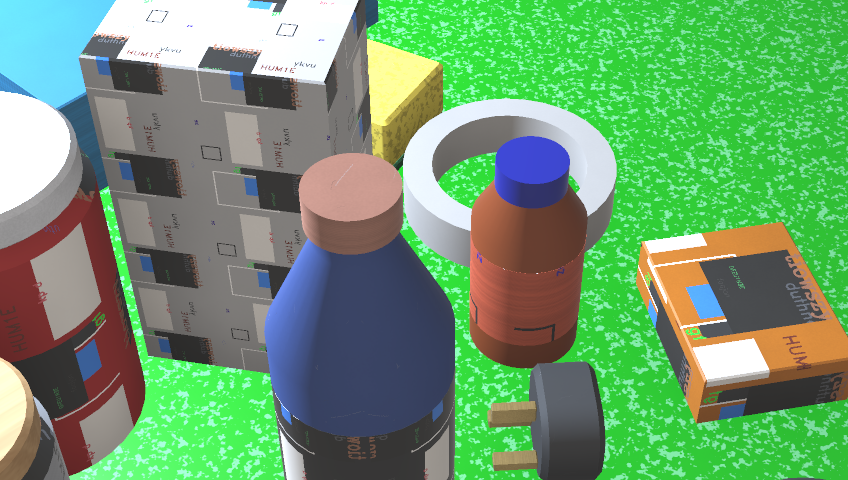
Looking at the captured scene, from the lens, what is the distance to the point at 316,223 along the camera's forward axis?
0.38m

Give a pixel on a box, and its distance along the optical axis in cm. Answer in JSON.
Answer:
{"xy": [220, 153], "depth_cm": 49.6}

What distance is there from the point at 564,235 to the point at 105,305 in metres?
0.18

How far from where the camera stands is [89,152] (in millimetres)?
652

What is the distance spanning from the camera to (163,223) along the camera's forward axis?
1.732ft

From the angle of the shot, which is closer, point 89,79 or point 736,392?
point 89,79

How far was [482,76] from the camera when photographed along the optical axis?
2.421ft

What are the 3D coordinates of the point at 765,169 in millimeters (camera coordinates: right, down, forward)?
(175, -36, 677)

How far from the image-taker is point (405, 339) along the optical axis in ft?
1.30

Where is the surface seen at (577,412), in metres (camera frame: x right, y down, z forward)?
(0.060, 0.067, 0.513)

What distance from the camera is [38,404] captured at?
0.46 m

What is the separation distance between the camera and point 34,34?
668mm

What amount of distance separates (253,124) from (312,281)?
0.360 feet

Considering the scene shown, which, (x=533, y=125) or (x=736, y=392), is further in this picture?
(x=533, y=125)

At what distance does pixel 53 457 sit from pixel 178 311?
0.13 metres

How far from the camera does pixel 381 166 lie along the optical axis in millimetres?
387

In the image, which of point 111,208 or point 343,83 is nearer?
point 343,83

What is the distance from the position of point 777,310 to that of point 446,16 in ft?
0.99
